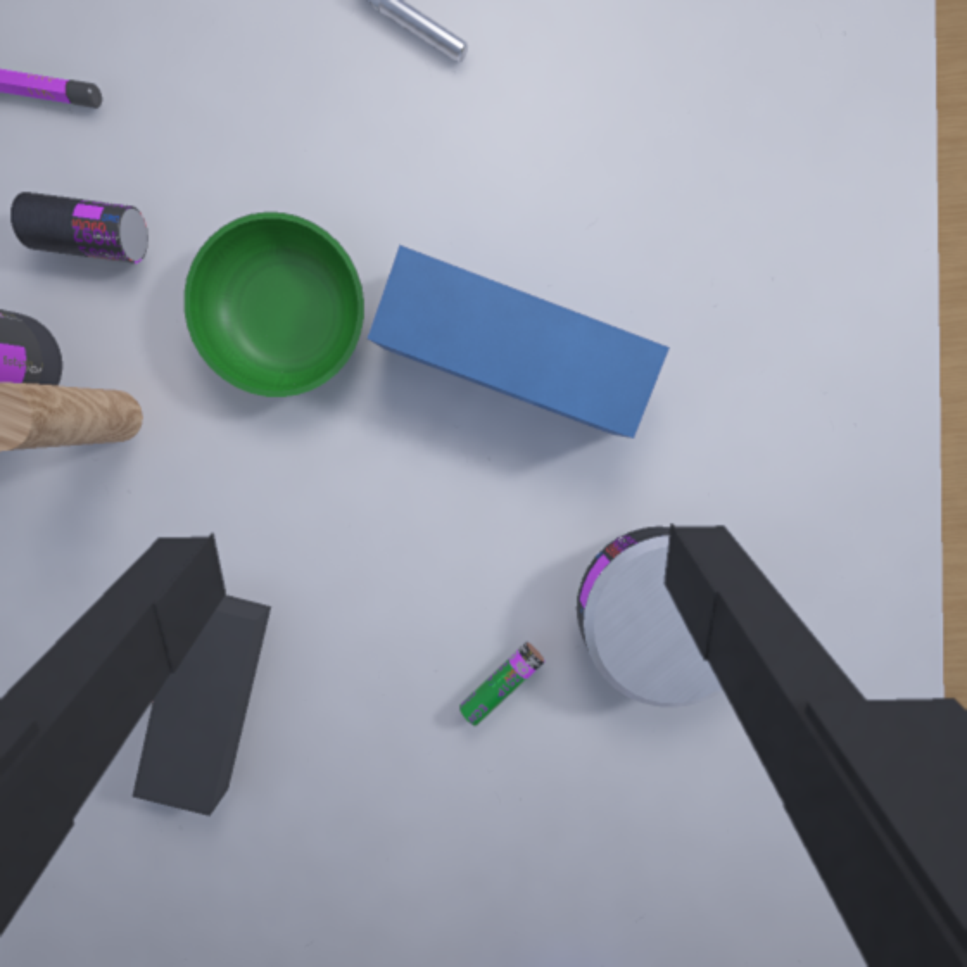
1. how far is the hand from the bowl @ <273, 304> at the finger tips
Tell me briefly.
Close to 21.3 cm.
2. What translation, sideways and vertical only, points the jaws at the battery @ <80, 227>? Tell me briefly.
17.2 cm left and 7.3 cm up, roughly.
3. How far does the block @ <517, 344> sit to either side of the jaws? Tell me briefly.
Close to 2.7 cm right.
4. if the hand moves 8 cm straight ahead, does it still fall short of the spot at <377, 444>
yes
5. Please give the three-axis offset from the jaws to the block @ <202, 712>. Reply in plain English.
To get to the block @ <202, 712>: 13.0 cm left, 15.2 cm down and 11.2 cm forward.
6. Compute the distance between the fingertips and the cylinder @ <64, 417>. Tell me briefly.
approx 20.3 cm
